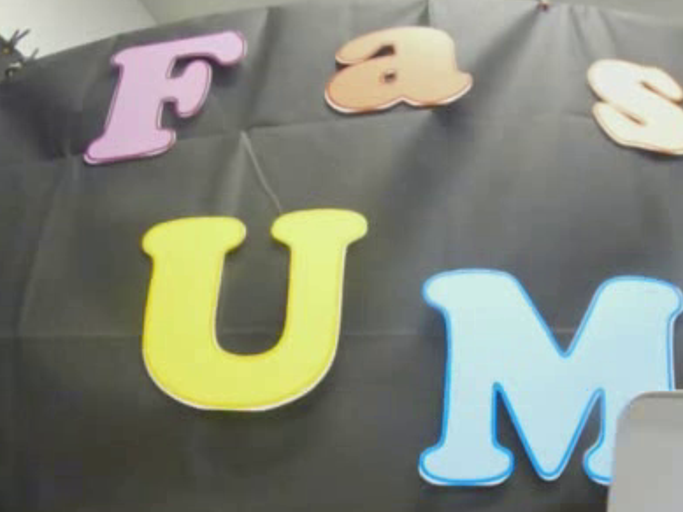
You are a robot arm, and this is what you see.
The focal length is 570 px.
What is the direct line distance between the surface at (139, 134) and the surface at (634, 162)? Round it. roughly 0.56 m
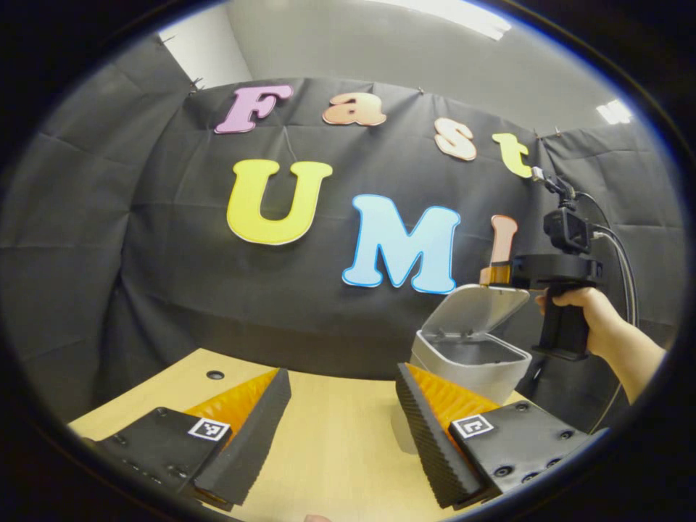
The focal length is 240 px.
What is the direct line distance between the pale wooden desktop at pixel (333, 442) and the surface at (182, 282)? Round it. roughly 0.52 m
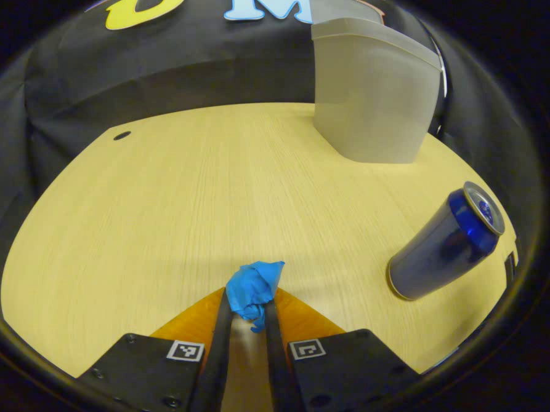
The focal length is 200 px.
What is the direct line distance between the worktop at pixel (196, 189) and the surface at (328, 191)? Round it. roughly 0.17 m
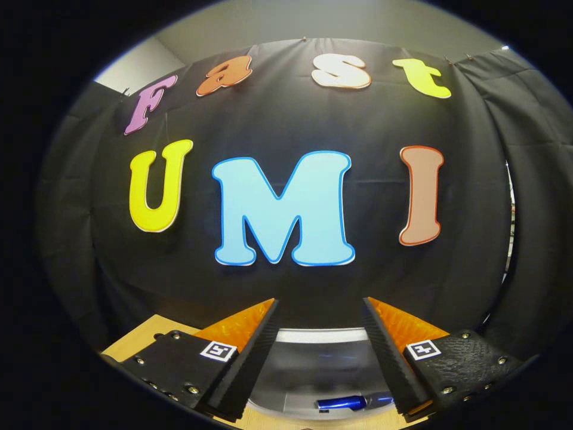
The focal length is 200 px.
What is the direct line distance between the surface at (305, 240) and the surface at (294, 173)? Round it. roughly 0.17 m
